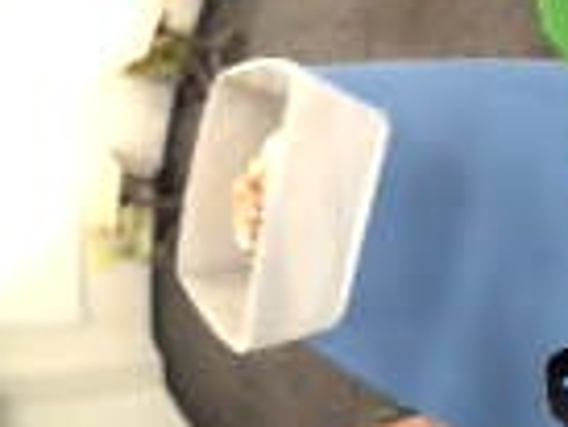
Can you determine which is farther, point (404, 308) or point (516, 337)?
point (404, 308)

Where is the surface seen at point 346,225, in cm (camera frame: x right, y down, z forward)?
(8.1, 1.8, 42.3)

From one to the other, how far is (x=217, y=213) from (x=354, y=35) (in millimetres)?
1349

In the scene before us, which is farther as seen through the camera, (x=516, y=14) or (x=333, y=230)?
(x=516, y=14)

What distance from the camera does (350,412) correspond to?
4.797ft

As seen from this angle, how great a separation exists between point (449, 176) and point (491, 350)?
0.688 feet

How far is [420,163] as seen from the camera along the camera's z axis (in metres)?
0.373

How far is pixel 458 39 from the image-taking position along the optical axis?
1.031 m

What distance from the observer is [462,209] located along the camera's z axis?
33.1cm

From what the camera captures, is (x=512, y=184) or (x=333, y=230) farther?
(x=333, y=230)

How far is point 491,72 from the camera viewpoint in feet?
0.974

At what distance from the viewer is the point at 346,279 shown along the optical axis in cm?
45.4

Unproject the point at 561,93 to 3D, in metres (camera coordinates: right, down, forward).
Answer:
(0.286, -0.117, 0.237)

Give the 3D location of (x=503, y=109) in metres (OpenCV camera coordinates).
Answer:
(0.241, -0.110, 0.288)

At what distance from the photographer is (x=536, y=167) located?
0.264 metres

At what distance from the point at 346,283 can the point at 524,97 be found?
1.110ft

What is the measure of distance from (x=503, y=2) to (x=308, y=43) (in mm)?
1114

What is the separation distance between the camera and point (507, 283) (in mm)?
290

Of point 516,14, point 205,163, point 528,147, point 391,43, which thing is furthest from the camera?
point 391,43

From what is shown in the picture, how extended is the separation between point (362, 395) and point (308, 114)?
58.33 inches

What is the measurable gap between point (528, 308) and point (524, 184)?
5.31 inches

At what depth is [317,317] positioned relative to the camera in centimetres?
44.3

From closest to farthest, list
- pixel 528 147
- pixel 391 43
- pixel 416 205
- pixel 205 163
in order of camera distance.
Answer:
pixel 528 147 → pixel 416 205 → pixel 205 163 → pixel 391 43
